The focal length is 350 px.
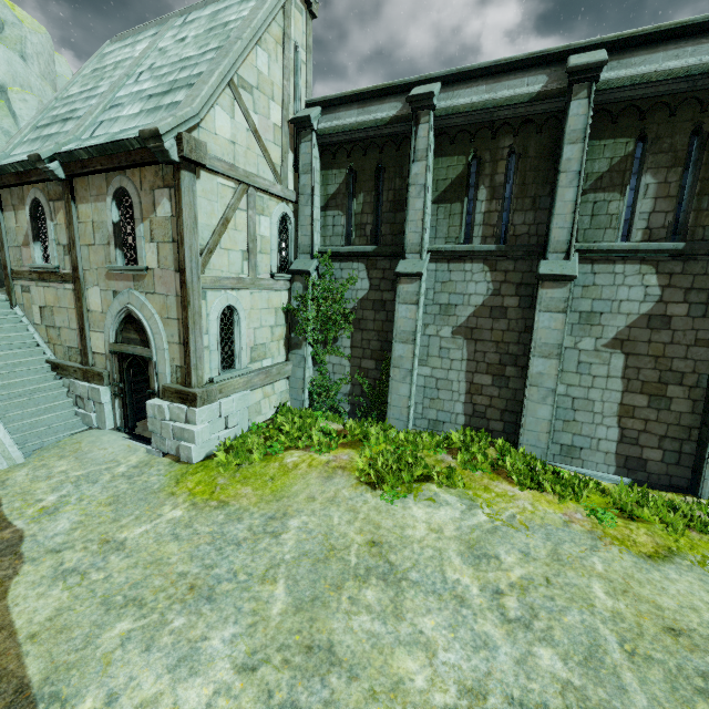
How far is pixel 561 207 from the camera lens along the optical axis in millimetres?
8625

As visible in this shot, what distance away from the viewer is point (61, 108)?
1163 cm

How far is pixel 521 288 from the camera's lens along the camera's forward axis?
9531mm

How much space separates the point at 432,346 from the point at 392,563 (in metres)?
6.21

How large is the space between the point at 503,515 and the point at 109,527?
24.6 ft

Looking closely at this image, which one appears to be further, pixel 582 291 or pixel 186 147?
pixel 582 291

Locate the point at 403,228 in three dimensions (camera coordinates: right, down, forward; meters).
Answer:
(1.49, -3.80, 10.73)

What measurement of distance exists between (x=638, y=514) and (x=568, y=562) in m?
2.33

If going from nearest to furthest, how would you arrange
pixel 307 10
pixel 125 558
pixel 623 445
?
pixel 125 558
pixel 623 445
pixel 307 10

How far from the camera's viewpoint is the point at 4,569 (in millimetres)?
5625

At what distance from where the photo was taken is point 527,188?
9.21 meters

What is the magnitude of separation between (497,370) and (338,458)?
5014 mm

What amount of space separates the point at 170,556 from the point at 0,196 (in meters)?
12.8

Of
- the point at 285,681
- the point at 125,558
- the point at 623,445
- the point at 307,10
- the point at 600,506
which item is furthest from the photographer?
the point at 307,10

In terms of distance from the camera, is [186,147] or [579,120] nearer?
[186,147]

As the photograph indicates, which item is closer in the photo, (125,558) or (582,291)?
(125,558)

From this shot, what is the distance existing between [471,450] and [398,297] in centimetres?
467

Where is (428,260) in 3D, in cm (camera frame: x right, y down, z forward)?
(214, -272, 1030)

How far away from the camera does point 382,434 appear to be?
9734 mm

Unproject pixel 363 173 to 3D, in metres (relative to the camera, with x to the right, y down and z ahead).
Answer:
(0.29, -5.61, 10.98)

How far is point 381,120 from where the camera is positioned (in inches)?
402

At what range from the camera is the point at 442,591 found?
543cm

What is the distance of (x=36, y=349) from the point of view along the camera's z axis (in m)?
11.2
